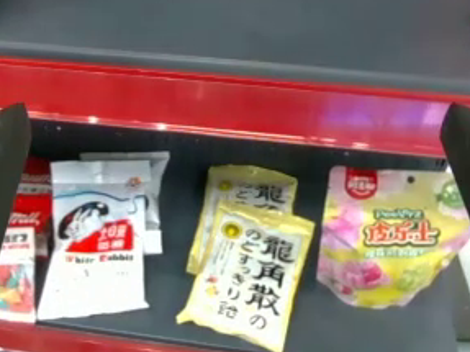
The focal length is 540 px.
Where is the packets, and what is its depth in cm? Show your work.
Location: (253, 254)
Endpoints: (205, 259), (296, 287)
Apparent span = √((296 - 205)² + (287 - 259)²) = 95 px
Physical span ≈ 12.2 cm
Distance = focal length × physical span / apparent span = 540 × 12.2 / 95 = 69.3 cm
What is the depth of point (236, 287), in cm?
69.3
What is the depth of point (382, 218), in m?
0.609
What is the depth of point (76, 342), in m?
0.691
